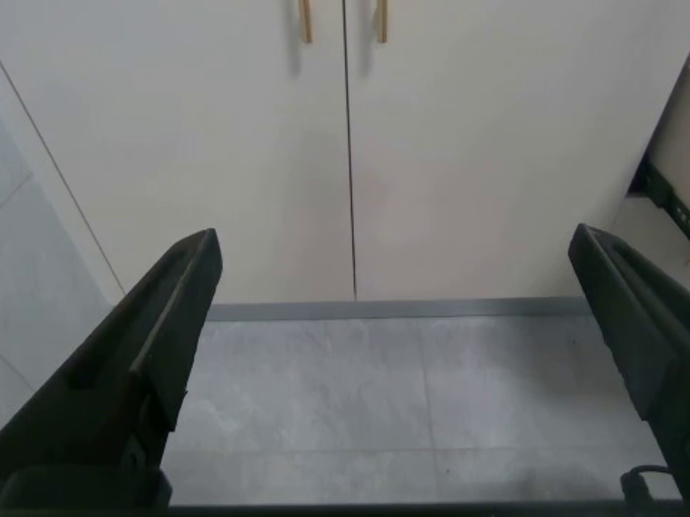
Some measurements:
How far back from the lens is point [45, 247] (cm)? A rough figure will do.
71 cm
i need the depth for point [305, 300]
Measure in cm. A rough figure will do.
87 cm
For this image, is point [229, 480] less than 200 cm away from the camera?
yes
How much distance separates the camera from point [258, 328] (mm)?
972 mm
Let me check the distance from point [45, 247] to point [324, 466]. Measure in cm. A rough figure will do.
55 cm
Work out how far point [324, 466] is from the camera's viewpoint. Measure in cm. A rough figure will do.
77 cm
